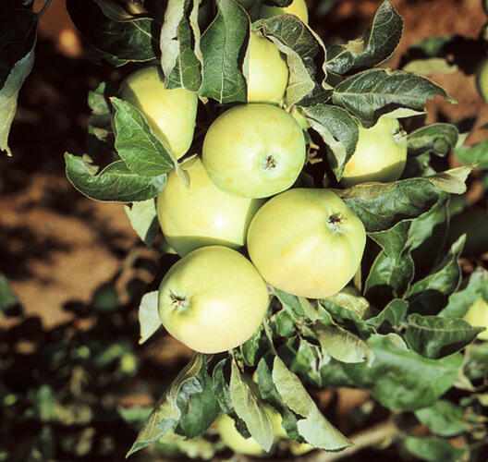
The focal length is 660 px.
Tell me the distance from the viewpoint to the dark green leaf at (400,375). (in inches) 20.2 inches
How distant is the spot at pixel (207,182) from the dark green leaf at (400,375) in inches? 9.1 inches
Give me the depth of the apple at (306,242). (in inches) 14.7 inches
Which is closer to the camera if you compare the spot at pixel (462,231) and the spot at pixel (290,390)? the spot at pixel (290,390)
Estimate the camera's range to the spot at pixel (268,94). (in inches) 15.3 inches
